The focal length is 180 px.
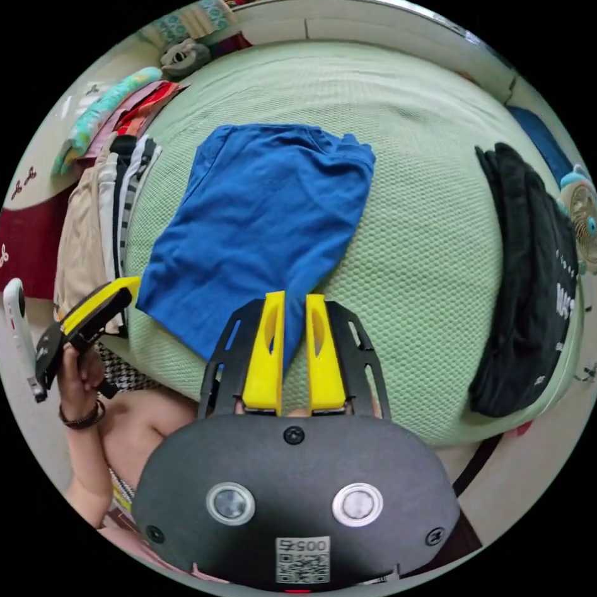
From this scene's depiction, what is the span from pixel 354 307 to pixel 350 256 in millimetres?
46

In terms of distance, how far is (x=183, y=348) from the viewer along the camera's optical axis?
0.590 feet

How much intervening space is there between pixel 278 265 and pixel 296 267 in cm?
1.8

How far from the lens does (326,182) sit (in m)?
0.155

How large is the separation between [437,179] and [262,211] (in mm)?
205

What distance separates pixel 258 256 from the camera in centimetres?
16.3

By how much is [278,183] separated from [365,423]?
0.200 meters

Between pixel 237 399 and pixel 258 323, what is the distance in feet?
0.138

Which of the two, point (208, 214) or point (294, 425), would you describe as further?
point (208, 214)

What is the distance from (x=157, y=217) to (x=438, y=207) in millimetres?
359

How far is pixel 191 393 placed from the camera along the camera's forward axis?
0.182m

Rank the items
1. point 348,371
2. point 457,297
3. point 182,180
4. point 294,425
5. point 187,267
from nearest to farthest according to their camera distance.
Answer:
point 294,425 < point 348,371 < point 457,297 < point 187,267 < point 182,180

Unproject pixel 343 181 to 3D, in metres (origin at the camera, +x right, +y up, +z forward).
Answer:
(0.045, 0.117, 0.152)

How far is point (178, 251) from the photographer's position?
16.5 centimetres

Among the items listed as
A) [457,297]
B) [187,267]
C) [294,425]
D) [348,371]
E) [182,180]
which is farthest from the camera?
[182,180]

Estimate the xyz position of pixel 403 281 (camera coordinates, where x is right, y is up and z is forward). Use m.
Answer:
(0.097, 0.016, 0.145)

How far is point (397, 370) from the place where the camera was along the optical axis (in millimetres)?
140

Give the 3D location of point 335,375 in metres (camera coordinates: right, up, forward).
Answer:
(0.015, -0.032, 0.069)

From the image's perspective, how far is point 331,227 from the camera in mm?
153

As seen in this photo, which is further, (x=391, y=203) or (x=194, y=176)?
(x=194, y=176)

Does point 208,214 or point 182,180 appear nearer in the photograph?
point 208,214

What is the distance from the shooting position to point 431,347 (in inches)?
5.33

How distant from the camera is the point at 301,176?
0.512ft
